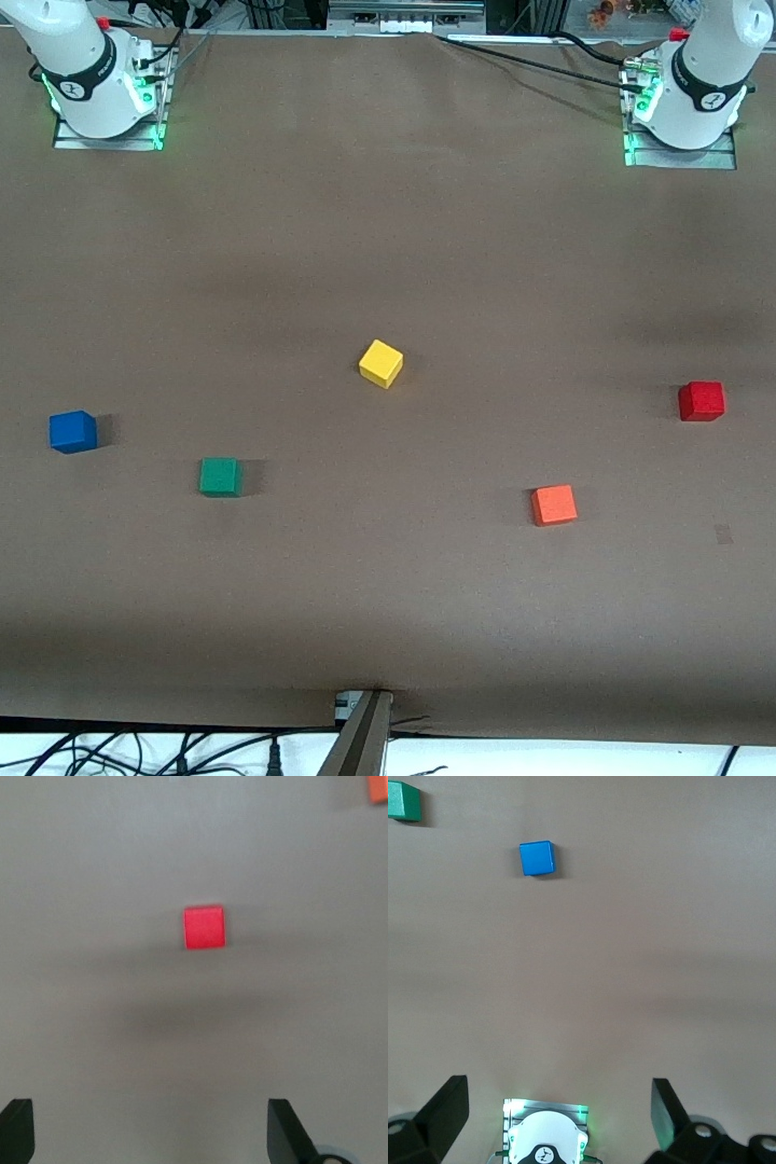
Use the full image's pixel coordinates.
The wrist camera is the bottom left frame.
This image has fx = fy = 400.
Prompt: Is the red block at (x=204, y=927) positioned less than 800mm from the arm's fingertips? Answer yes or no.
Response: Yes.

